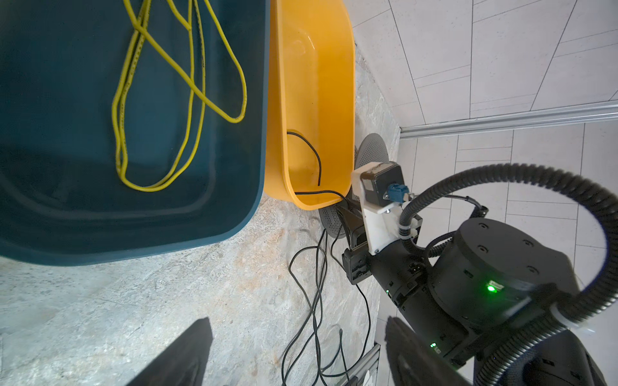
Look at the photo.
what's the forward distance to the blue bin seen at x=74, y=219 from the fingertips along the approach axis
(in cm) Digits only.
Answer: 6.5
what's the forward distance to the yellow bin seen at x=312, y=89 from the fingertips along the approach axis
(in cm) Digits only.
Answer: 31.8
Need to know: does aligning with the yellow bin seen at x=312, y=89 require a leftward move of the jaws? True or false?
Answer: False
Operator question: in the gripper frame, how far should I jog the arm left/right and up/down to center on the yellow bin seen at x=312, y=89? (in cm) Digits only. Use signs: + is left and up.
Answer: -2.6, +8.9
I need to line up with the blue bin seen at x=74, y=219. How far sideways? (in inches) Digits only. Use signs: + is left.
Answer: +5.8
